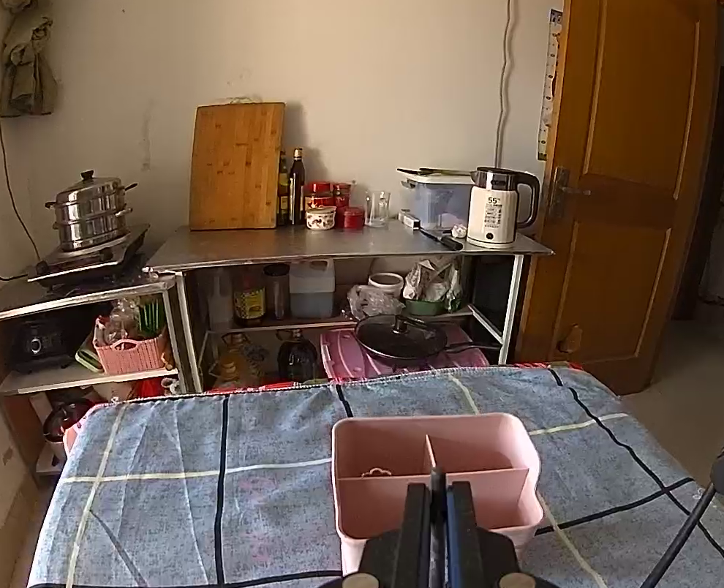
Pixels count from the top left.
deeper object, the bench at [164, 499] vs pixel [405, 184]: pixel [405, 184]
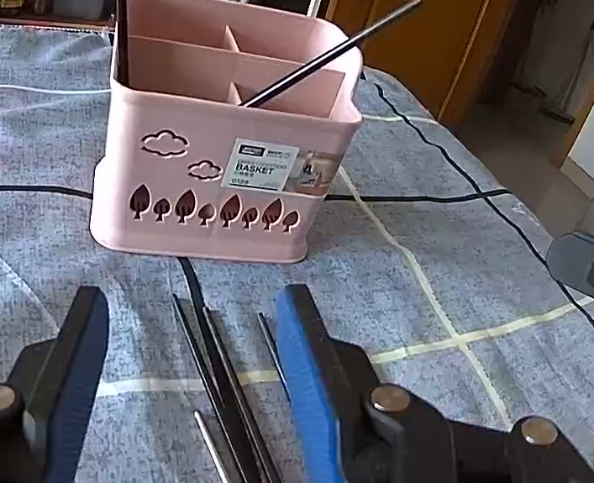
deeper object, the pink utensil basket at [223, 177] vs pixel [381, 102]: pixel [381, 102]
